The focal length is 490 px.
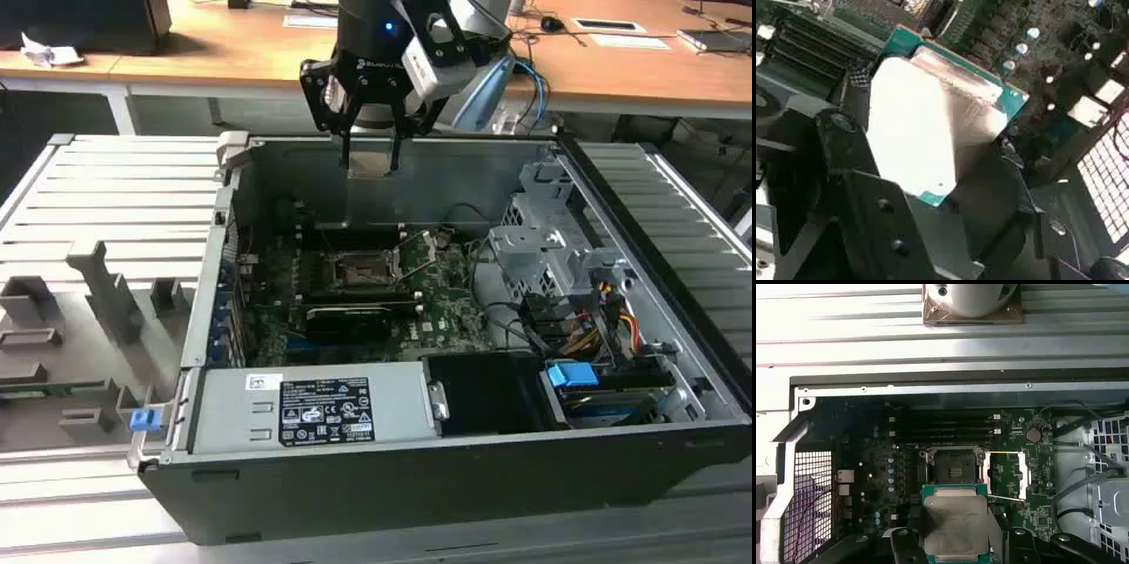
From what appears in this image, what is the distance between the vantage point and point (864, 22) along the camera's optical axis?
314 millimetres

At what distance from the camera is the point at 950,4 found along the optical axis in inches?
12.24

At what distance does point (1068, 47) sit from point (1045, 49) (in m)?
0.01

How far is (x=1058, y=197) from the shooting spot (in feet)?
1.07

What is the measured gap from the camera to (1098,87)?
32.5cm

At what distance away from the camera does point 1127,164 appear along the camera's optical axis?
11.86 inches

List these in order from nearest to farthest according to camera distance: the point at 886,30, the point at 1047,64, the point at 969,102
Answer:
the point at 969,102
the point at 886,30
the point at 1047,64

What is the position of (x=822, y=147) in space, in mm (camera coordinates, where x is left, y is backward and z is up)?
(26, -102, -2)

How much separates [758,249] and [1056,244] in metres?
0.15

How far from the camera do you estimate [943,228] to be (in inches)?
12.22

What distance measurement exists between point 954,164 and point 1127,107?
209 millimetres

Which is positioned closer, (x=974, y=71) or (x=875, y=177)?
(x=875, y=177)

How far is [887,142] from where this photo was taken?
0.446 ft

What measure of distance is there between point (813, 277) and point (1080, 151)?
0.962 feet

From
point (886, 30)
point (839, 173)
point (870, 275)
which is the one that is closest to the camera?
point (870, 275)

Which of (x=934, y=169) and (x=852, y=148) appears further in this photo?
(x=934, y=169)

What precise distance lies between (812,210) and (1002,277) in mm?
45

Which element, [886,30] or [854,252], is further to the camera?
[886,30]

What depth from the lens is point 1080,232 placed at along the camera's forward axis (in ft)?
0.98

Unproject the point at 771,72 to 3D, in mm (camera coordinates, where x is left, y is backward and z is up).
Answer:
(119, -328, 47)

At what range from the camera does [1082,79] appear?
34.1 cm

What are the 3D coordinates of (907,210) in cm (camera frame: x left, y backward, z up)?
(0.7, -8.8, -1.3)

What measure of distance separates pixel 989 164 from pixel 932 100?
0.03m
